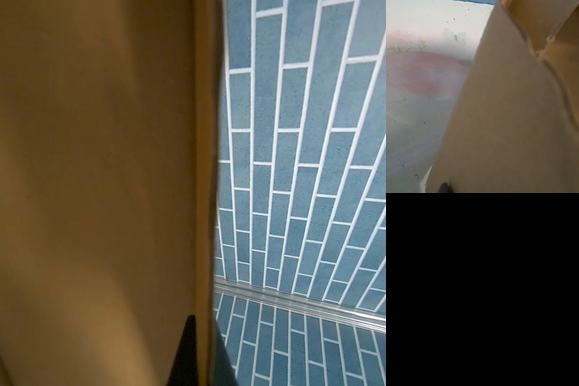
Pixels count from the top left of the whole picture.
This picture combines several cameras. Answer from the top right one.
Taking the spot at (441, 109) as the reference, the spot at (391, 8) is farther away by 2.5 inches.
Taking the spot at (451, 42) as the reference, the spot at (466, 5) is farther away by 3.4 inches.
The spot at (458, 60) lies at roughly 10.8 inches from the camera.
The spot at (396, 97) sits 7.8 inches from the camera.
The spot at (398, 92) has a depth from the camera of 8.0 inches.
